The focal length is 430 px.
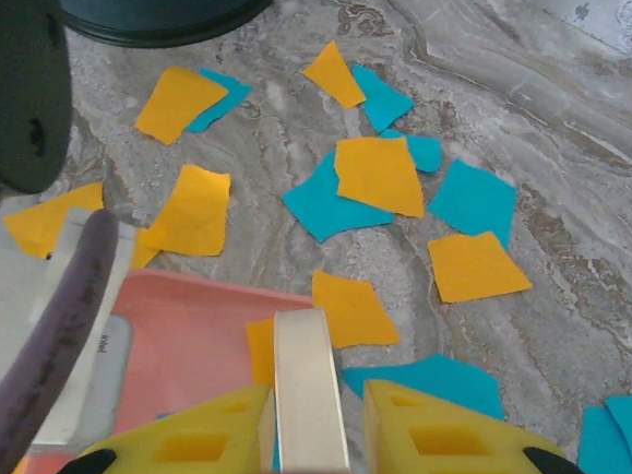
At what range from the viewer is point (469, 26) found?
38.8 cm

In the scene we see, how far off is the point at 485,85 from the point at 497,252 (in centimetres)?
15.5

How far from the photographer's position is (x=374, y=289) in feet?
0.89

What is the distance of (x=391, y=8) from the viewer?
15.62 inches

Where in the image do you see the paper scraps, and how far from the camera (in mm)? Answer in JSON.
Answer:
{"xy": [379, 174], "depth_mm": 308}

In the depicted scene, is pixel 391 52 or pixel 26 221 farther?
pixel 391 52

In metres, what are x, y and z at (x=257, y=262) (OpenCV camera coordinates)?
(-0.038, 0.017, 0.277)

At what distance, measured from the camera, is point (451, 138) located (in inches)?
12.96

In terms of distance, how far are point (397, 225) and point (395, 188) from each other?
2.9cm

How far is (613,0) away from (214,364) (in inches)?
16.88

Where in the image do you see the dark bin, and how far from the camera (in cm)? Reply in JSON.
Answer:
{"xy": [159, 7], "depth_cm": 33.5}

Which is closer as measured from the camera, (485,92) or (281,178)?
(281,178)

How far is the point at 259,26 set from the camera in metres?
0.38

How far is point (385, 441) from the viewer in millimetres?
65

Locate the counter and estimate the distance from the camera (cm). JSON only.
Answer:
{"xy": [608, 306], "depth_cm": 27.1}

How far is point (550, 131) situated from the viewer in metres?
0.34

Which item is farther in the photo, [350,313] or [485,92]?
[485,92]

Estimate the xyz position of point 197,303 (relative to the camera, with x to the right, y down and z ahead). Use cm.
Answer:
(-7.3, 4.1, 26.2)

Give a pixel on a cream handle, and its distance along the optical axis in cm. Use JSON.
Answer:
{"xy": [309, 354], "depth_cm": 11.0}

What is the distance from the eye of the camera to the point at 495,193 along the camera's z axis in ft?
1.01
